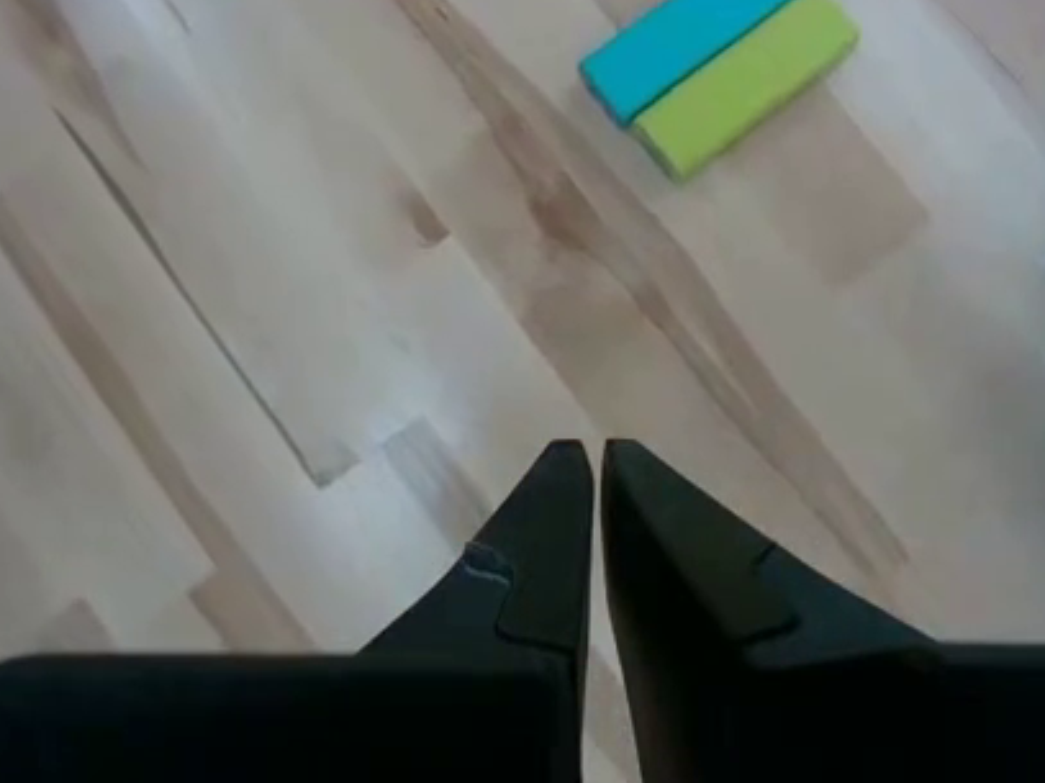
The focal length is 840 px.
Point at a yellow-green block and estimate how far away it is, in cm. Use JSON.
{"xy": [702, 116], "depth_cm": 27.1}
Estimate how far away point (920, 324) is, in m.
0.276
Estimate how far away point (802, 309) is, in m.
0.278
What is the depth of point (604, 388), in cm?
28.0
